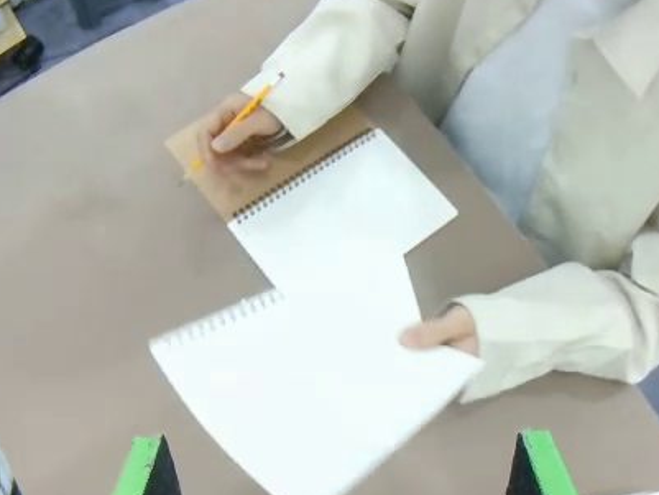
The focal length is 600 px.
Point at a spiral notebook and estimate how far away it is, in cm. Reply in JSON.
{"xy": [345, 185], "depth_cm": 64.0}
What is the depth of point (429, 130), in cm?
67.7
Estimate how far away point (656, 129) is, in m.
0.47
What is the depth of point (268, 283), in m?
0.59
